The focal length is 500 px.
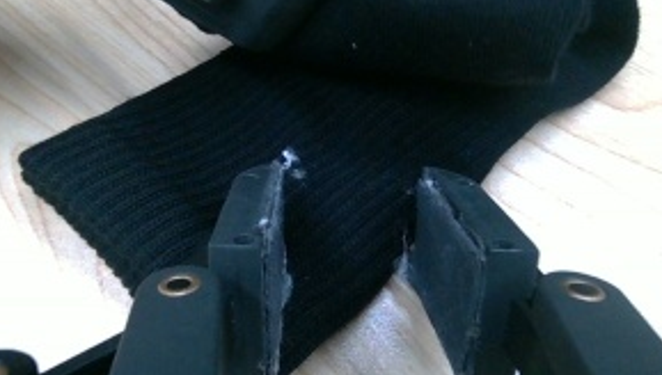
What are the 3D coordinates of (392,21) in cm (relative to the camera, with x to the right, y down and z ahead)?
(1.3, -3.6, 10.8)

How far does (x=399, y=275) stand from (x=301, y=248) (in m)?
0.02

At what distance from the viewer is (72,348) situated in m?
0.10

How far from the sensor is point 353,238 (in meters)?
0.10

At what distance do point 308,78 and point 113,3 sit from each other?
87 millimetres

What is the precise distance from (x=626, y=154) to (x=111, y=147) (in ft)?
0.40

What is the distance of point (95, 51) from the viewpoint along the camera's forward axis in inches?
5.95

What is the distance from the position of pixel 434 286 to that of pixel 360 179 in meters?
0.03

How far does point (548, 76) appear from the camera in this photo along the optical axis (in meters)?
0.11

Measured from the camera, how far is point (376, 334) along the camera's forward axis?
10.1 centimetres

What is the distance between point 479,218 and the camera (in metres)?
0.07

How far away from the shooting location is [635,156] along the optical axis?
124 millimetres

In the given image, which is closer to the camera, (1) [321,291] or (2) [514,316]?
(2) [514,316]

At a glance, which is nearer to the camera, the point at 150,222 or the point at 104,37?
the point at 150,222

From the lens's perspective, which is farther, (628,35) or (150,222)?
(628,35)

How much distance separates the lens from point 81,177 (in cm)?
10.3

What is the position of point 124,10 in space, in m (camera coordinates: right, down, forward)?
(-0.068, -0.058, 0.161)
